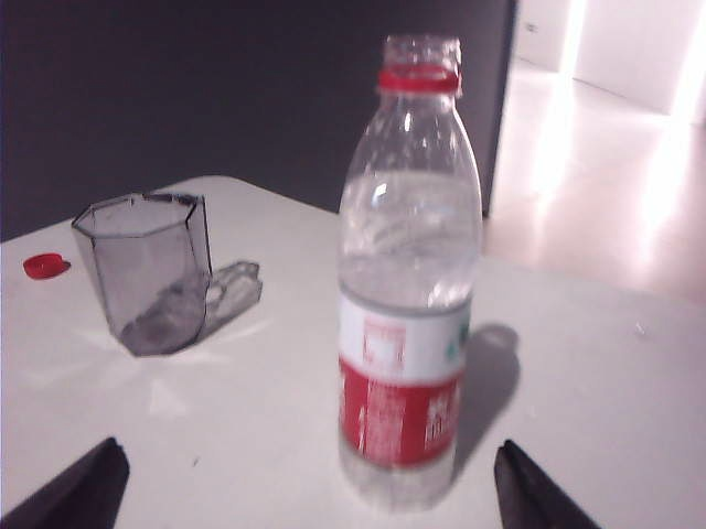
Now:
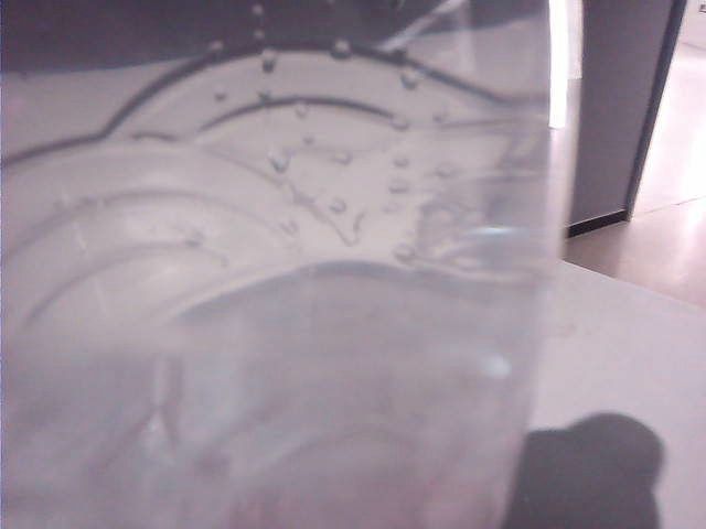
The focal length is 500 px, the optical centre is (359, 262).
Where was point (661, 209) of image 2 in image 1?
[515, 205]
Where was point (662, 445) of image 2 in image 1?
[519, 334]
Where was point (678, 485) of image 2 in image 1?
[529, 349]
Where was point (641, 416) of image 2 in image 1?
[508, 323]
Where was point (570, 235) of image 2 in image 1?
hidden
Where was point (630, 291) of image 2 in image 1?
[495, 261]
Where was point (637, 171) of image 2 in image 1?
[492, 175]
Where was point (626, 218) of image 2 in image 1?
[487, 216]
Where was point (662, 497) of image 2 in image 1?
[521, 355]
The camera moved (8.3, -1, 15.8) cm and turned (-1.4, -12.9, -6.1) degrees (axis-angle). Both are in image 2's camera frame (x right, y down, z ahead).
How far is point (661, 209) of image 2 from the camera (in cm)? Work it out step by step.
Match in image 1: (515, 205)
Lens distortion: small
With the camera's turn undone = (515, 205) rotated by (1.4, 12.9, 6.1) degrees = (658, 211)
Shift in x = 658 − 661 = -3 px, too small to triangulate
Estimated depth ≈ 229.0 cm
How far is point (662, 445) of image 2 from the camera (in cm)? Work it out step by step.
Match in image 1: (519, 334)
Lens distortion: small
With the camera's turn undone = (519, 334) rotated by (1.4, 12.9, 6.1) degrees = (645, 353)
Shift in y = 353 − 445 = -92 px
Pixels from centre = 353 − 262 = 91 px
Depth = (focal length × move down − pixels from centre × move ahead) ÷ shift = (500 × (-1) − 91 × 15.8) ÷ (-92) = (-500 − 1437.8) ÷ (-92) = -1937.8 ÷ (-92) = 21.1 cm
